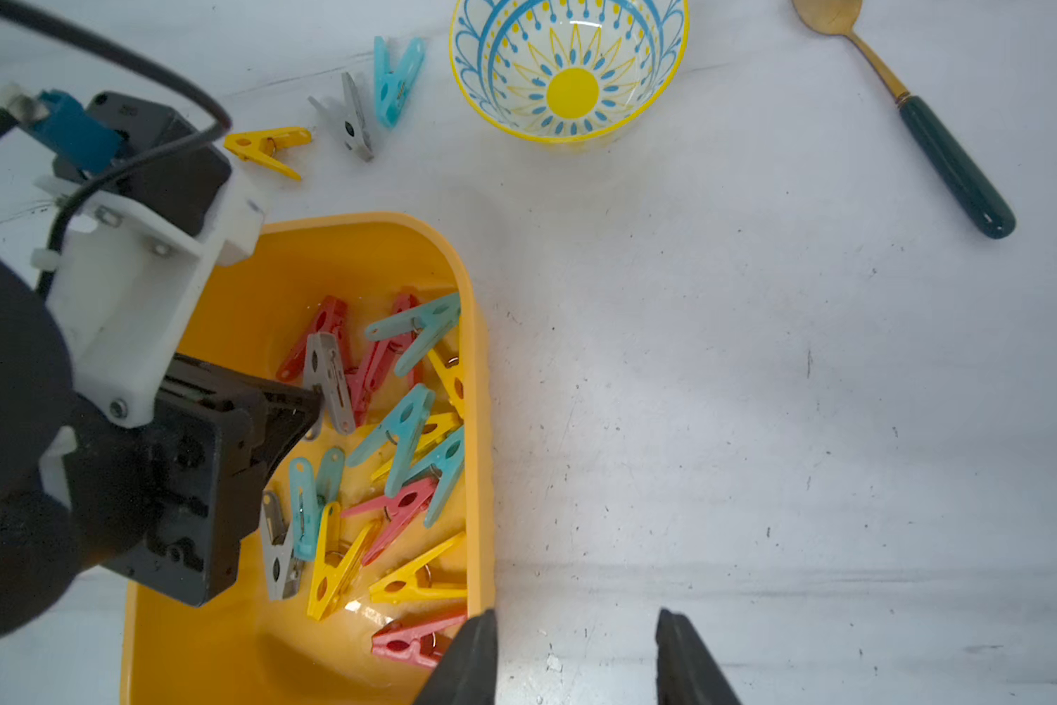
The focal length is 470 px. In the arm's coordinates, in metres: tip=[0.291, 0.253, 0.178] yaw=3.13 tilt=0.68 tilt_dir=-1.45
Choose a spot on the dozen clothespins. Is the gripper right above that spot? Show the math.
Dozen clothespins: at (398, 432)
Going straight down, the gripper lands at: (615, 541)
Error right in the picture ≈ -0.113 m
Error up in the picture ≈ 0.052 m
Picture right, in the arm's axes = (cos(yaw), sin(yaw)) = (cos(3.13), sin(3.13)) = (-1.000, 0.012)
Picture up, in the arm's axes = (-sin(yaw), cos(yaw)) = (-0.012, -1.000)
Move = error right · picture right + error up · picture up = -0.113 · (-1.000, 0.012) + 0.052 · (-0.012, -1.000) = (0.112, -0.053) m
Target = tip + move = (0.291, 0.253) + (0.112, -0.053) = (0.403, 0.200) m
Distance to move = √(0.112² + (-0.053)²) = 0.124 m
Lined up (within 0.02 m)? 0.124 ≥ 0.02, so no
